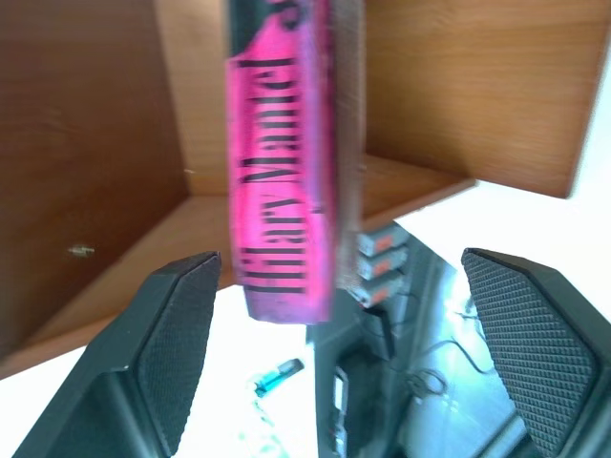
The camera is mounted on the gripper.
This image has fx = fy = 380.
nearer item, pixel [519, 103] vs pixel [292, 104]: pixel [292, 104]
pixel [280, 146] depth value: 4 inches
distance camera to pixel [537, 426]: 3 inches
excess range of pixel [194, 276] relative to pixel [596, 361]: 1 inch
